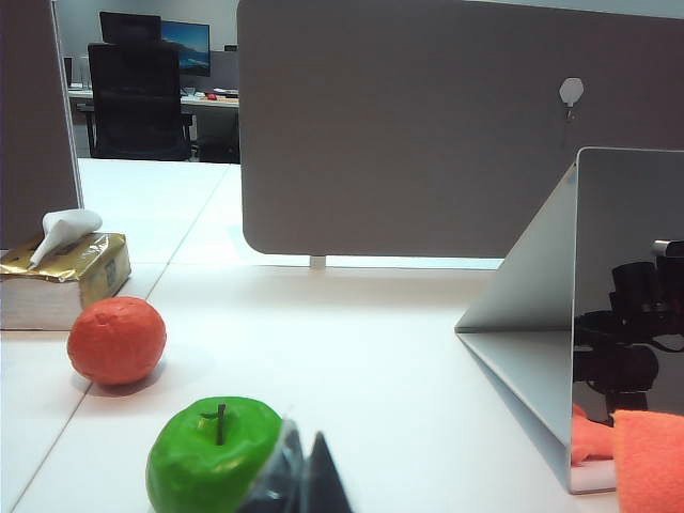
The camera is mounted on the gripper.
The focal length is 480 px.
<question>How far ahead, along the approach direction, is the orange fruit from the gripper fingers (centimeters)? Answer in a sentence.</question>
<answer>The orange fruit lies ahead of the gripper tips, along the gripper axis, by 23.7 centimetres.</answer>
<question>Figure out the distance from the fingertips to the orange cloth at <649, 437>. (Unit: centimeters) Answer in a sentence.</question>
<answer>The distance separating the orange cloth at <649, 437> from the fingertips is 20.4 centimetres.</answer>
<question>In image terms, is the orange fruit left of the end effector? Yes or no?</question>
<answer>Yes.</answer>
